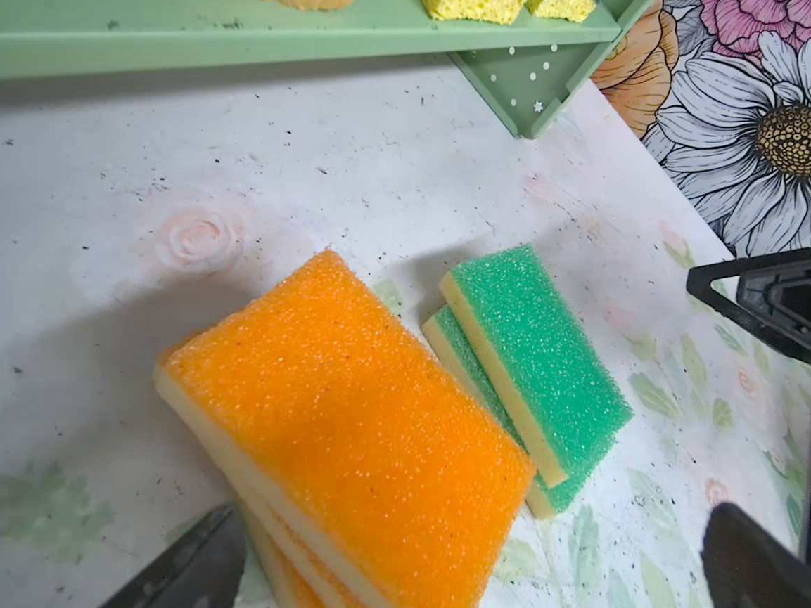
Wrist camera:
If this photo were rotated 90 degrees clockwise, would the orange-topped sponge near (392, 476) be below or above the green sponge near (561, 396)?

above

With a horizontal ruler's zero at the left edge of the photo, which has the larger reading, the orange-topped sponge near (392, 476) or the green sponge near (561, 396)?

the green sponge

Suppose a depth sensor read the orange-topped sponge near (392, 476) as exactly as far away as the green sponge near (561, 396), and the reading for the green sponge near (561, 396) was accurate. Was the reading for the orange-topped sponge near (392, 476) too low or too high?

too high

